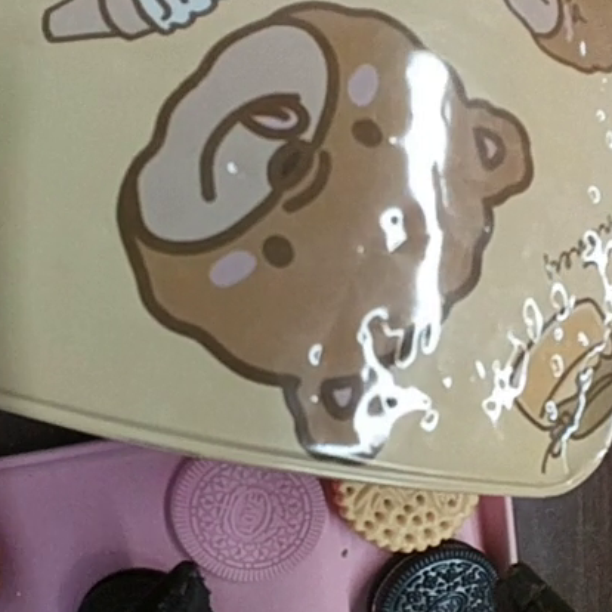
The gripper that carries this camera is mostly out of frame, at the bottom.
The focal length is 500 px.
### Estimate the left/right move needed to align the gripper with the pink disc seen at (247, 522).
left 1.2 in

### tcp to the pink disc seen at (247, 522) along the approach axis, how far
about 1.5 in

